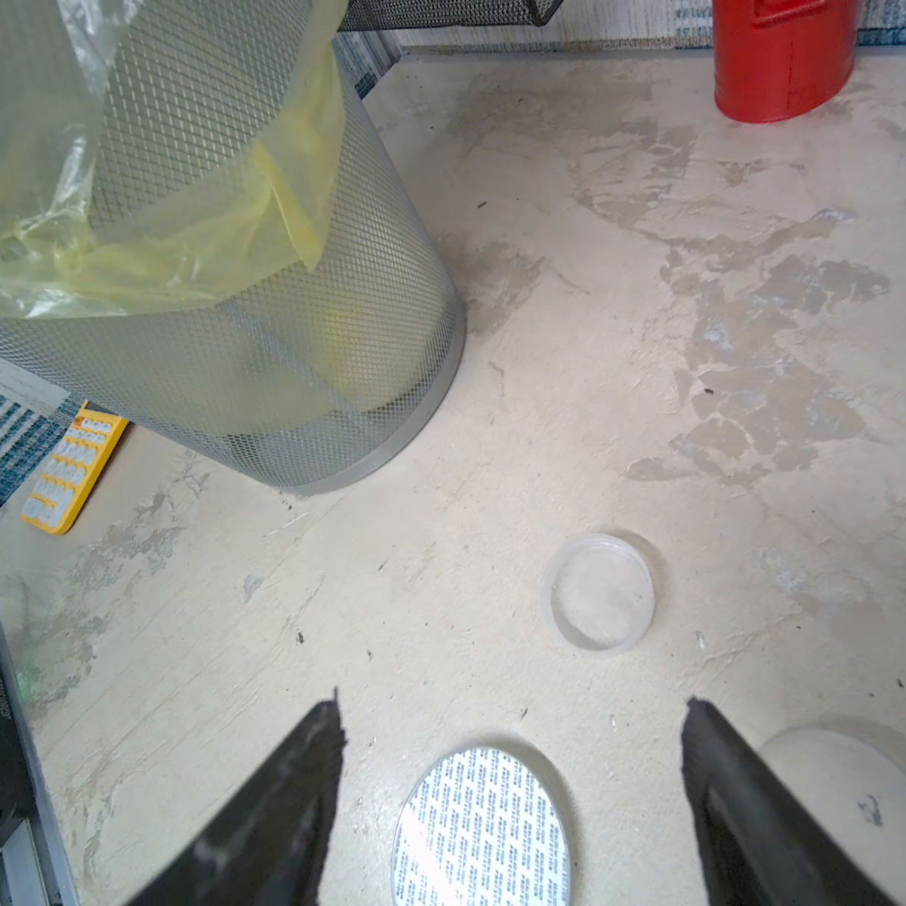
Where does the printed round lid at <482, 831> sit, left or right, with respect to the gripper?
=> left
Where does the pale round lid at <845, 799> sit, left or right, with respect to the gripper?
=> right
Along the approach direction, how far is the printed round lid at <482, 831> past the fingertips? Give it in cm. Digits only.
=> 7.0
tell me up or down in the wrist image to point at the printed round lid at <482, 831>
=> down
